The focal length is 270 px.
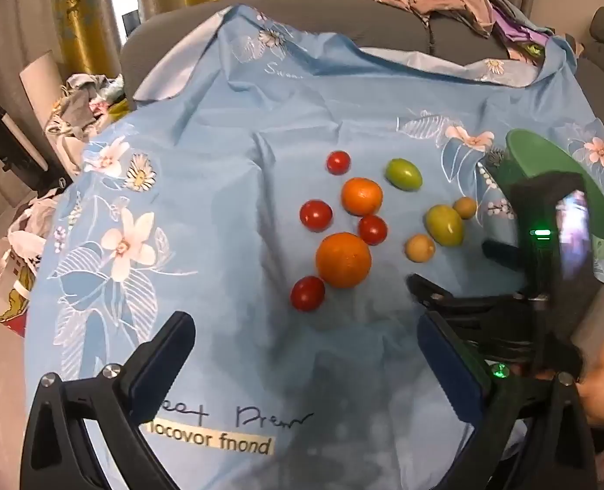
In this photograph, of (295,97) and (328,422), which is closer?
(328,422)

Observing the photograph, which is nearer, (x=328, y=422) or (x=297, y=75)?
(x=328, y=422)

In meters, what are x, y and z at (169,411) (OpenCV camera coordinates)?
(-0.103, 0.129, 0.159)

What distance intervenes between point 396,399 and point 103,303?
27.2 centimetres

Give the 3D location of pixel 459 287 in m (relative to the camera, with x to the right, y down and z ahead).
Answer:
(0.146, 0.041, 0.215)

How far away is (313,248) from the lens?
0.248 m

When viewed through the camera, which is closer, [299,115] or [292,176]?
[292,176]

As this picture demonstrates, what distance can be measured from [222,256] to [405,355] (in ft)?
0.583

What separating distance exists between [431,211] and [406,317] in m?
0.112

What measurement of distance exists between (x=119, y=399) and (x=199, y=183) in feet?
0.879

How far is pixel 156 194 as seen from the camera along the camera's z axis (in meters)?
0.286

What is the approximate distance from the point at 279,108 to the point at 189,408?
0.380 metres

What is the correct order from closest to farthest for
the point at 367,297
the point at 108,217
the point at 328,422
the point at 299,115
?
the point at 328,422 → the point at 367,297 → the point at 108,217 → the point at 299,115

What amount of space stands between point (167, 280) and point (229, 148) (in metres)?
0.168

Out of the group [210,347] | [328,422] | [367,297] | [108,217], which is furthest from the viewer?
[108,217]

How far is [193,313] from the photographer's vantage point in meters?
0.210

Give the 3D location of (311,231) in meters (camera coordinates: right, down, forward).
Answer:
(0.009, -0.013, 0.258)

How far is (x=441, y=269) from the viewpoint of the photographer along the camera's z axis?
0.748ft

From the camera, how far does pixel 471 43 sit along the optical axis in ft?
1.446

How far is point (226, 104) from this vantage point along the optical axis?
1.336 feet

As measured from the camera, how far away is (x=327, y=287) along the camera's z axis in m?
0.225

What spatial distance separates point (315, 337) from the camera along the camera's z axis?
0.197 metres

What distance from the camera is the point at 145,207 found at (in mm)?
272
